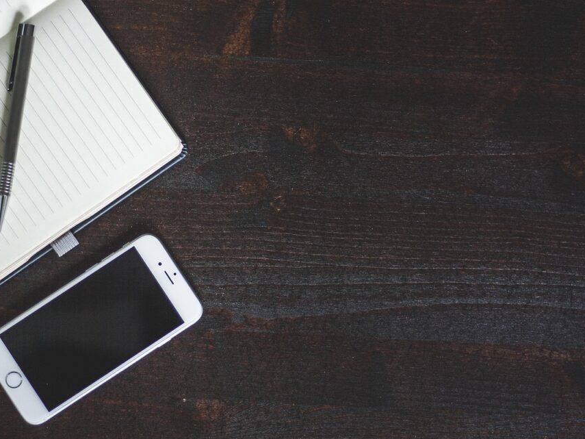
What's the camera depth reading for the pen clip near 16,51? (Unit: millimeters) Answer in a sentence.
I'd say 453 millimeters.
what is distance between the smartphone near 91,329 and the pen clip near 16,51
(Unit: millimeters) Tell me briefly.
Estimated: 188 millimeters.
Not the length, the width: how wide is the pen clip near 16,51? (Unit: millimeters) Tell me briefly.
roughly 4 millimeters
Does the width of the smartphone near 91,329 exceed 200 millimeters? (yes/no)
no
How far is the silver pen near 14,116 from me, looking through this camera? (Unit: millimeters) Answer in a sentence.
The silver pen near 14,116 sits about 450 millimeters away.
